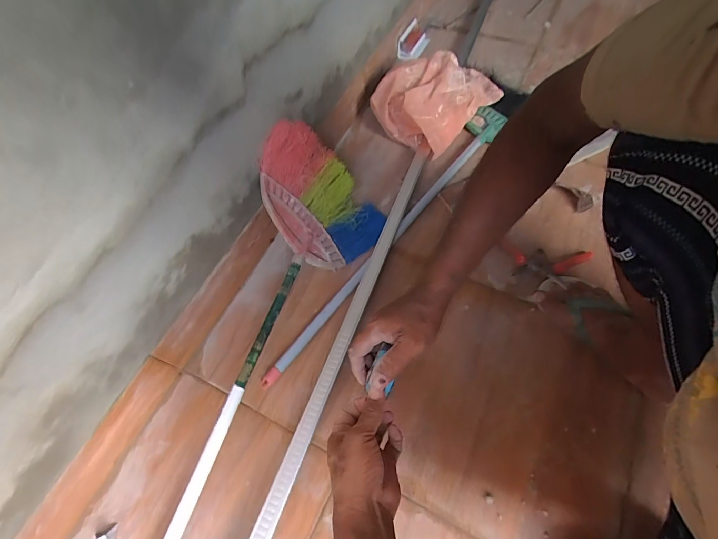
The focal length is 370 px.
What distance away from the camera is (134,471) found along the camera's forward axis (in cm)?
60.5

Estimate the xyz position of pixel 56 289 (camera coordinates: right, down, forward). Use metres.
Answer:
(-0.343, 0.023, 0.418)

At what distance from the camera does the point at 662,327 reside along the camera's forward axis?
15.77 inches

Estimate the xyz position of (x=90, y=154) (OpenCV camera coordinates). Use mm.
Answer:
(-292, -125, 402)

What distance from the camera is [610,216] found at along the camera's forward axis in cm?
36.6

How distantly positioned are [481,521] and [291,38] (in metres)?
0.832

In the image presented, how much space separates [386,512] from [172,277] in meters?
0.448

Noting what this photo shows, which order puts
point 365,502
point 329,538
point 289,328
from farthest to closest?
point 289,328, point 329,538, point 365,502

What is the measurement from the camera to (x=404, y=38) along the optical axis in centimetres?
103.2

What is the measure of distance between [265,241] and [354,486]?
543 mm

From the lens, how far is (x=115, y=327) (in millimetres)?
512

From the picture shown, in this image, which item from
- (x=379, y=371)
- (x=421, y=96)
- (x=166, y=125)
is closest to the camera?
(x=379, y=371)

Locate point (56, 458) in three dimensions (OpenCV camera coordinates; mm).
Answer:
(-415, 259, 506)

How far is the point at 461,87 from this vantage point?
2.786 feet

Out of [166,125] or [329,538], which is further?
[329,538]

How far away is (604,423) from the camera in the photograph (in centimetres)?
59.0

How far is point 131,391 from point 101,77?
460mm

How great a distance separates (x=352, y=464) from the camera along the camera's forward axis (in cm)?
38.1

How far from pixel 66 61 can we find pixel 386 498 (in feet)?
1.741

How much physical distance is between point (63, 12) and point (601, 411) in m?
0.842

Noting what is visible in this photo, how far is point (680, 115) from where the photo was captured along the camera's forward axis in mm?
284

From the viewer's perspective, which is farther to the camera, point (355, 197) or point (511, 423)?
point (355, 197)

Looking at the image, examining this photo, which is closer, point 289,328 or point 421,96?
point 289,328
